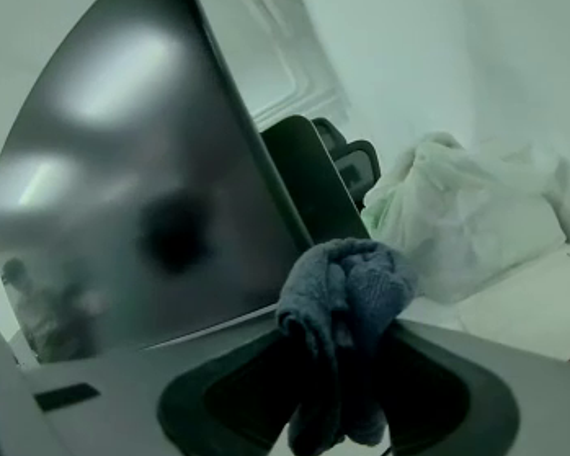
The spot at pixel (198, 141) has a depth from the camera of 15 cm.
The spot at pixel (471, 196) has a depth from the camera of 21 cm.
The spot at pixel (227, 36) has a depth from the camera of 264 cm.
The spot at pixel (345, 103) has a depth from the camera of 281 cm.
The spot at pixel (253, 167) has a depth from the camera of 15 cm.
The spot at pixel (319, 49) has a depth from the camera of 253 cm.
The distance from the camera to the spot at pixel (285, 84) is 266 cm.
